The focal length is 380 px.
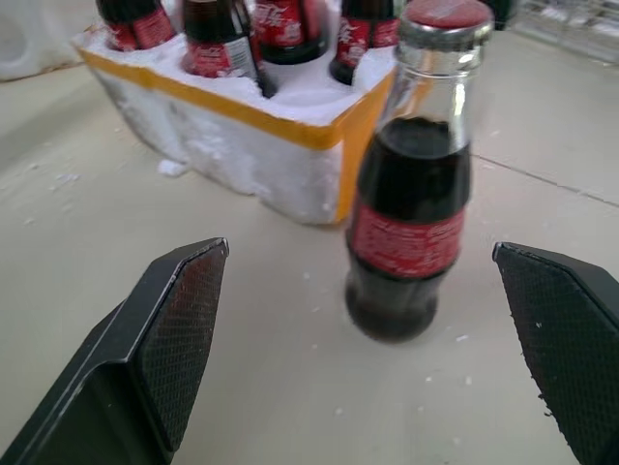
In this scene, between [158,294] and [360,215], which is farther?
[360,215]

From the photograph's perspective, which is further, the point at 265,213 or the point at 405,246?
the point at 265,213

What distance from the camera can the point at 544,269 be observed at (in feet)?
0.264

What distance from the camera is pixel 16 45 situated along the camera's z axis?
1.476 feet

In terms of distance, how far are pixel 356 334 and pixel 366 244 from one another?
91 millimetres

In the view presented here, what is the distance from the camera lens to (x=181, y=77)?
246 mm

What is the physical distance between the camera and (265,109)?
0.698 ft

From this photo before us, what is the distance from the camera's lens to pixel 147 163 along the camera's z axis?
1.174 ft

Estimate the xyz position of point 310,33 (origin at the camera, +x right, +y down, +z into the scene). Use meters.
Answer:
(0.005, -0.154, 0.295)

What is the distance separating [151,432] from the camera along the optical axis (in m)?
0.063

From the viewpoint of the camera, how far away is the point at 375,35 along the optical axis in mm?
250

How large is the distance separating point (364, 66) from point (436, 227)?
13.5 centimetres

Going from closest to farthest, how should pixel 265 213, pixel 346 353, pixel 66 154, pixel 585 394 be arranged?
pixel 585 394
pixel 346 353
pixel 265 213
pixel 66 154

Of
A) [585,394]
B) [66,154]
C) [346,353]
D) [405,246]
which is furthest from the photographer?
[66,154]

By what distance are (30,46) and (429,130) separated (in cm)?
52.9

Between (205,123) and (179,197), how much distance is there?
8.9 centimetres

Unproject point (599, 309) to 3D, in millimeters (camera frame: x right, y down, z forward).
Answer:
(51, 13, 65)

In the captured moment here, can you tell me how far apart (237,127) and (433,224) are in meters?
0.143

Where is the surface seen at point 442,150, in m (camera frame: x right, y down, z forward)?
(0.050, -0.029, 0.136)

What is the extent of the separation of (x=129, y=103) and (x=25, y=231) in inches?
5.39

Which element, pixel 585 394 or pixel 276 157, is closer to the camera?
pixel 585 394

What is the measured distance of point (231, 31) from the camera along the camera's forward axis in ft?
0.790

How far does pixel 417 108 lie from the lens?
0.431ft
